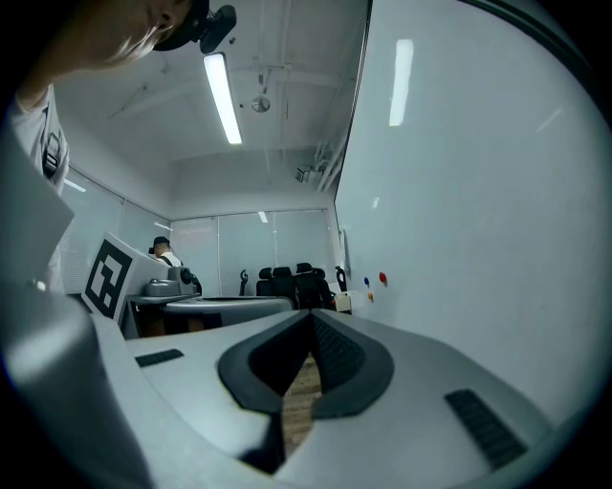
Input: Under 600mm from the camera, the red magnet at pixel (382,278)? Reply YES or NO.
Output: YES
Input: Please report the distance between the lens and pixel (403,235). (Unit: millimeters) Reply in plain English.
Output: From the lens, pixel (403,235) is about 276mm away.
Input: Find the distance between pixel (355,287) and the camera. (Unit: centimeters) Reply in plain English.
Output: Pixel (355,287) appears at a camera distance of 76.2cm.
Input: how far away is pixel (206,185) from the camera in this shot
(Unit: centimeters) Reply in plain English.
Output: From where the picture was taken, pixel (206,185) is about 267.0cm away.
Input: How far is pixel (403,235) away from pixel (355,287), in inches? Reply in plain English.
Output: The Euclidean distance from pixel (403,235) to pixel (355,287) measures 22.0in.
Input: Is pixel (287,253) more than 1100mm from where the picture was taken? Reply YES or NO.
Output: YES
